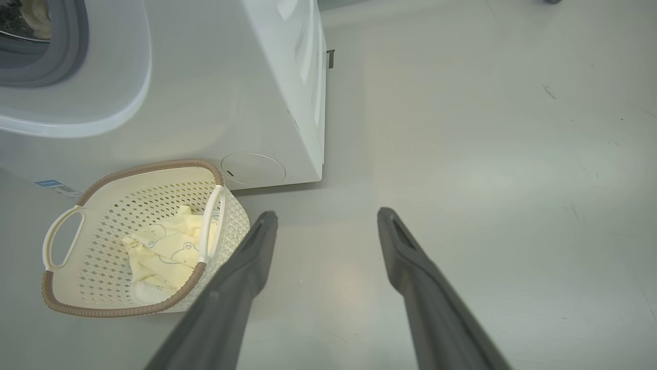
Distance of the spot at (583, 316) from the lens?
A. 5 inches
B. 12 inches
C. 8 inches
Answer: B.
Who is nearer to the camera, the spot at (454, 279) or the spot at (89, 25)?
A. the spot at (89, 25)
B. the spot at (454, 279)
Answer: A.
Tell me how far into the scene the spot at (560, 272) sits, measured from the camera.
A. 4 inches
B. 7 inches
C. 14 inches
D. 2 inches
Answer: C.
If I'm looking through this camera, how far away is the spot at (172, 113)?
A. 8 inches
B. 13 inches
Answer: B.
